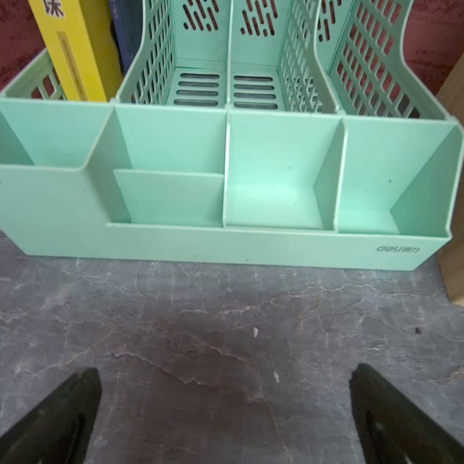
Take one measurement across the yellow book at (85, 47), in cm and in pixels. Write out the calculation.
True span ~ 5.7 cm
Endpoints: (49, 54), (114, 42)
Apparent span = sqrt((114 - 49)**2 + (54 - 42)**2) = 66 px
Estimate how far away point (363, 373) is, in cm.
8.7
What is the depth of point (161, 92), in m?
0.32
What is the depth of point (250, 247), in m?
0.20
